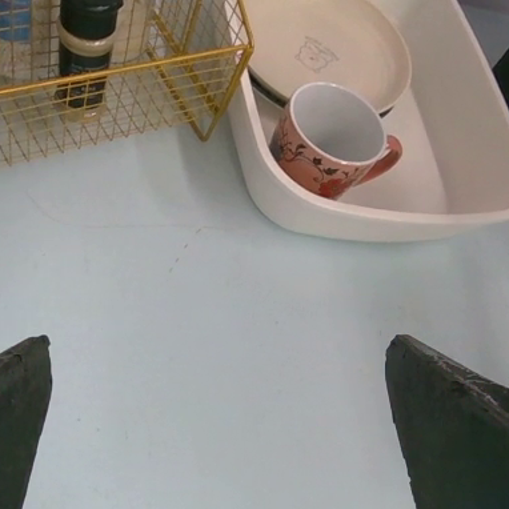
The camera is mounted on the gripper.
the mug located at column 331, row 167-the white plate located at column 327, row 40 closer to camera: the mug
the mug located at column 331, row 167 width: 86 mm
